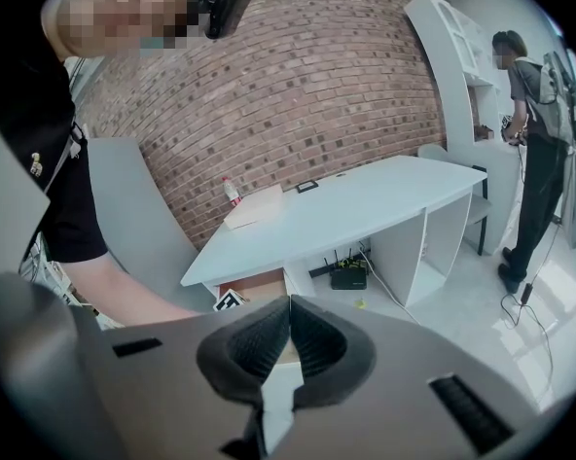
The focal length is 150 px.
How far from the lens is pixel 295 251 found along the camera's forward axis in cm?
37.6

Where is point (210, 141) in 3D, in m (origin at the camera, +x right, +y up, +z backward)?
(-0.464, 0.526, -0.737)

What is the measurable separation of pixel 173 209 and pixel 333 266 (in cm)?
130.3

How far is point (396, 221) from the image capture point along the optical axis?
0.349 metres

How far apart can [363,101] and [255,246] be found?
1039mm

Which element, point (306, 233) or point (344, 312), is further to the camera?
point (306, 233)

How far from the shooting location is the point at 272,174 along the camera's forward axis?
86.2 centimetres

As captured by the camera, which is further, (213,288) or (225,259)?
(213,288)

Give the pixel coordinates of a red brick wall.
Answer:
[301, 87]

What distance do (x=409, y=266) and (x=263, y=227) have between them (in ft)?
2.331

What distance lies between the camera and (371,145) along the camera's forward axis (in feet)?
2.609

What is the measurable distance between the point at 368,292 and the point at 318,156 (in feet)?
3.140

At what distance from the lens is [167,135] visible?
26.76 inches

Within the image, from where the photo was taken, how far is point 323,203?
55.8 cm

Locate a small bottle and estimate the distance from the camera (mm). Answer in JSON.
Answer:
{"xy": [231, 190], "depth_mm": 824}

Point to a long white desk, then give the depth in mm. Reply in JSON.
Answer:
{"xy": [369, 208], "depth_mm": 412}

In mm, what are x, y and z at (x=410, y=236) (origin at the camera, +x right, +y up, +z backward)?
(529, -32, -526)

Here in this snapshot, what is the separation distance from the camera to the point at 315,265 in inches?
45.37

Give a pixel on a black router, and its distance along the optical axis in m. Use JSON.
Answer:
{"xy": [350, 275], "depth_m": 1.015}

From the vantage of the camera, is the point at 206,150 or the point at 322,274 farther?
the point at 322,274

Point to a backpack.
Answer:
(552,99)

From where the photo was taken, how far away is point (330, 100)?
0.667 m
